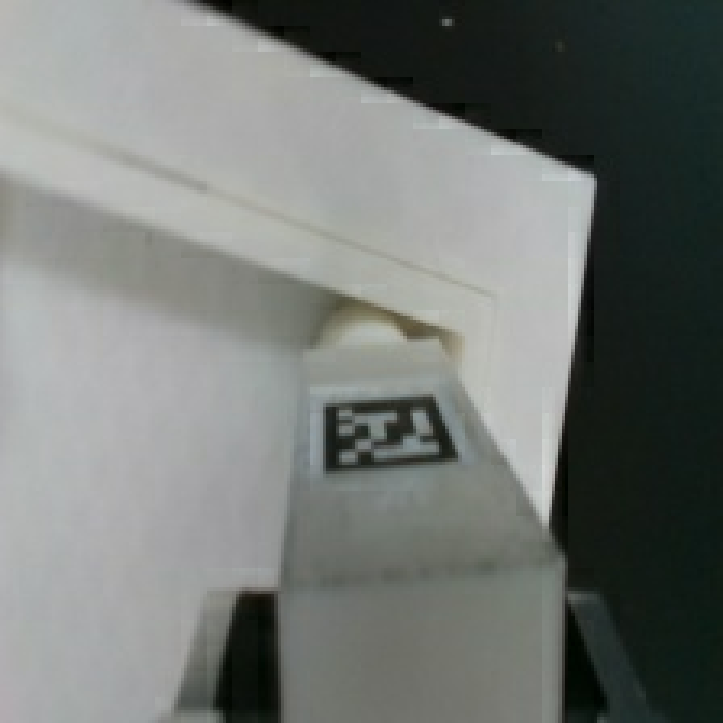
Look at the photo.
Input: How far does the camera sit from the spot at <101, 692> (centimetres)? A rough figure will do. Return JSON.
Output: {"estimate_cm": 15}
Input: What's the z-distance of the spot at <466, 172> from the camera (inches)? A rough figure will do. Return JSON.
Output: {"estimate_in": 5}
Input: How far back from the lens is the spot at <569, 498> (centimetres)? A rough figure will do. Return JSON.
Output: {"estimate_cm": 16}
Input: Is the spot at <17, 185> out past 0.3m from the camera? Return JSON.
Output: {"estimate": false}
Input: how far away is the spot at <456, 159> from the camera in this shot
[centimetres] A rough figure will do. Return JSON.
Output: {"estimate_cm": 12}
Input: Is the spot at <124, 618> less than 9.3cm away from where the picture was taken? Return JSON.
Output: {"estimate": false}
